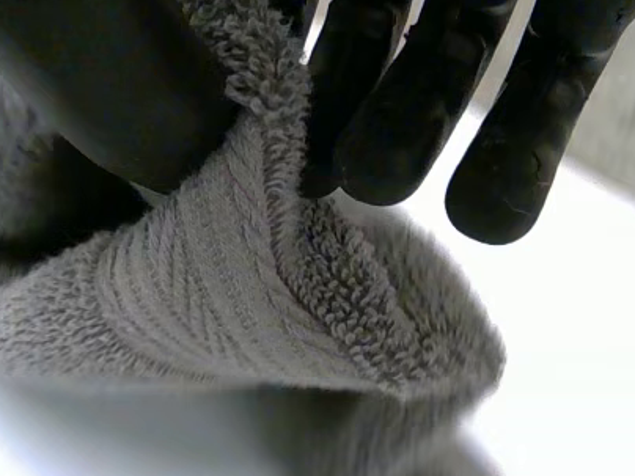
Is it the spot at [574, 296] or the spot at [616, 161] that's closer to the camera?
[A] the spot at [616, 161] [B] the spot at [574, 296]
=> B
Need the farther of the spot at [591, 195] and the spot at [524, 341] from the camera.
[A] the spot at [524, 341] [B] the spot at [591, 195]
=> B
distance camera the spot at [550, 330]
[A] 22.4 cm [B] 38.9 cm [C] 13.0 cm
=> B
